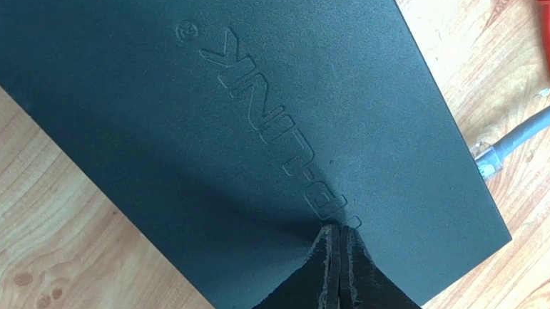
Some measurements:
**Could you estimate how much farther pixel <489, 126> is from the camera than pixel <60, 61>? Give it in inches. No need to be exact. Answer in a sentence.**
Depth difference is 2 inches.

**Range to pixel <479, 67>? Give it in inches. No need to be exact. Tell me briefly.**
Maybe 7 inches.

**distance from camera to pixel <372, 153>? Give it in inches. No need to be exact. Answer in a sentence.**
That's 6 inches.

